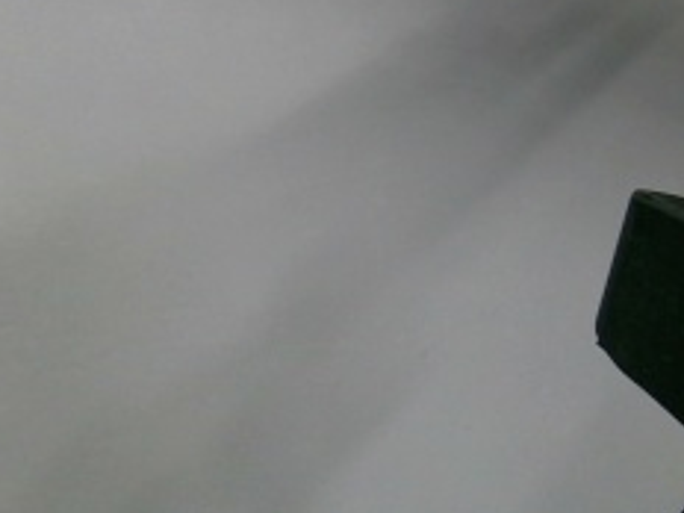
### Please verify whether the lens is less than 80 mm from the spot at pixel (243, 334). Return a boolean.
False

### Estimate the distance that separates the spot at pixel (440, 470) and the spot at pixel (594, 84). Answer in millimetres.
183

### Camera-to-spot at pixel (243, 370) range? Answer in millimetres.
178

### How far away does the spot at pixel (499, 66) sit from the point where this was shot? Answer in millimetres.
276

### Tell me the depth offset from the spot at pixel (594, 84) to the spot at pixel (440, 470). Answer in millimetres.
-107

